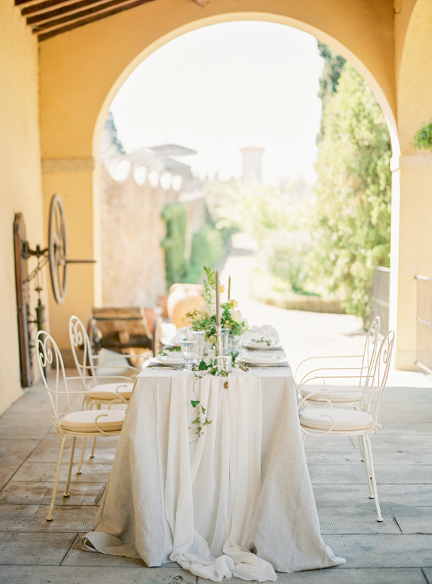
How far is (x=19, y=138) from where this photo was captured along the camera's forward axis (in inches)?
221

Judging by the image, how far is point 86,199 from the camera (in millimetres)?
6578

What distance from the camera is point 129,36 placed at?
6362mm

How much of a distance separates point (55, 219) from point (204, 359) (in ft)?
9.09

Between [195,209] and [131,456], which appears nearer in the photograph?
[131,456]

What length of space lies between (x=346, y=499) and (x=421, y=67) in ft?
15.6

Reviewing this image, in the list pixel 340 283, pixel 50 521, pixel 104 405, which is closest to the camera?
pixel 50 521

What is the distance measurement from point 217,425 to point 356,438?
194 cm

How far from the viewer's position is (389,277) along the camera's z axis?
301 inches

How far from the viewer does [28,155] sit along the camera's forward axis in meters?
5.97

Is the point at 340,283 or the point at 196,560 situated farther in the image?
the point at 340,283

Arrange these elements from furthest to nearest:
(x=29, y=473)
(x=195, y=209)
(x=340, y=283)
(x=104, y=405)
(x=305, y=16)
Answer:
(x=195, y=209)
(x=340, y=283)
(x=305, y=16)
(x=104, y=405)
(x=29, y=473)

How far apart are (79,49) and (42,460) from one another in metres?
4.68

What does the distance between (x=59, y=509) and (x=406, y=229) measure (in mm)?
4815

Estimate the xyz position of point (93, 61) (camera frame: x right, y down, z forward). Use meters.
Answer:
(-1.38, -2.59, 6.42)

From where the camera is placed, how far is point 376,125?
8373 mm

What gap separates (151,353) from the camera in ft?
20.8

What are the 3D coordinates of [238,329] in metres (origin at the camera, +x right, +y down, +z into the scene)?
(0.13, 0.21, 3.19)

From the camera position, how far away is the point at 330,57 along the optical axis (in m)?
11.3

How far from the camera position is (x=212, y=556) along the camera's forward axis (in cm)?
248

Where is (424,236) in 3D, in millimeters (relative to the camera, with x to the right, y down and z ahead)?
(2316, -621, 6343)

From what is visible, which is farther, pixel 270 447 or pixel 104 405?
pixel 104 405

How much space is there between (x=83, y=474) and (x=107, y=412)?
0.61 meters
